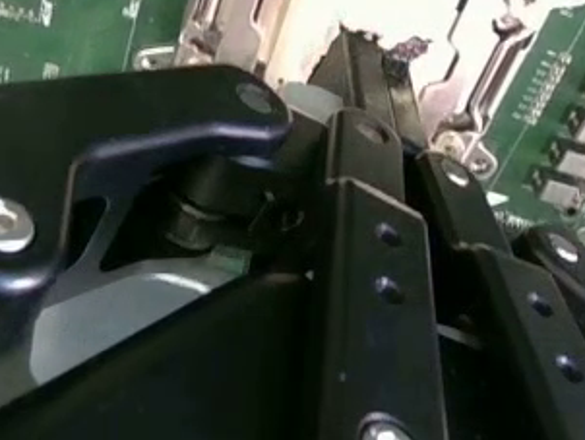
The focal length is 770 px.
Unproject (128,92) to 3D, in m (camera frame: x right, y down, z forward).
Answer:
(-0.021, -0.017, 0.100)

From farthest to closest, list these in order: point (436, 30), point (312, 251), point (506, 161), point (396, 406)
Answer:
point (506, 161)
point (436, 30)
point (312, 251)
point (396, 406)

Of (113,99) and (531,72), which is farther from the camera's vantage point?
(531,72)

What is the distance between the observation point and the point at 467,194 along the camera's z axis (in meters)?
0.123

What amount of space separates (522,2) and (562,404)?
12.4 centimetres

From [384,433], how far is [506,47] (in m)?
0.141

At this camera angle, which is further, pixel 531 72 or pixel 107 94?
pixel 531 72

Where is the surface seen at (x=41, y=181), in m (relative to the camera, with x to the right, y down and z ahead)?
(-0.026, -0.004, 0.080)

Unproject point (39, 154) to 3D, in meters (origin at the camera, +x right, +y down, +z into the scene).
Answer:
(-0.027, -0.007, 0.082)

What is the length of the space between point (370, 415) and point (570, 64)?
0.151 meters

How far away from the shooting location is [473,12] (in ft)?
0.588

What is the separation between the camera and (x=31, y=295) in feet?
0.236

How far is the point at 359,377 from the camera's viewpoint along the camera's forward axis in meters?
0.071

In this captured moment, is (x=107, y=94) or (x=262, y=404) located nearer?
(x=262, y=404)

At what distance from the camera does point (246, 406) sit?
0.073 metres

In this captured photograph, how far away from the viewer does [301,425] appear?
0.069 m

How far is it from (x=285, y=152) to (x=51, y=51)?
11.0cm

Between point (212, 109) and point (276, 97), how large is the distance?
1.6 centimetres

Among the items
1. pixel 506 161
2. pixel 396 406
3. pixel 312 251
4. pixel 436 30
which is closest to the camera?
pixel 396 406

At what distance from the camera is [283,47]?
7.32 inches

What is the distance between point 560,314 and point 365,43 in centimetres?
7.9

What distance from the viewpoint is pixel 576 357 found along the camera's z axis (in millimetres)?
88

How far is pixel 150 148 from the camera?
0.094 metres
